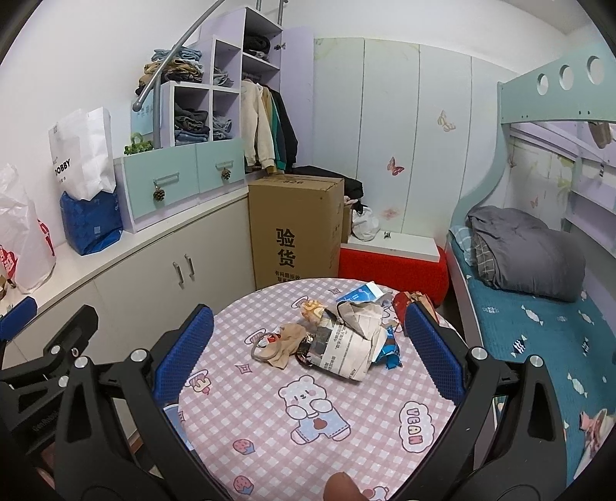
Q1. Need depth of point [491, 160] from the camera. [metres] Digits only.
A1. 1.274

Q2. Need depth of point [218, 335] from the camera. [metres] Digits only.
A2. 0.438

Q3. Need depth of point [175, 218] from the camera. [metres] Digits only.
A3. 0.877

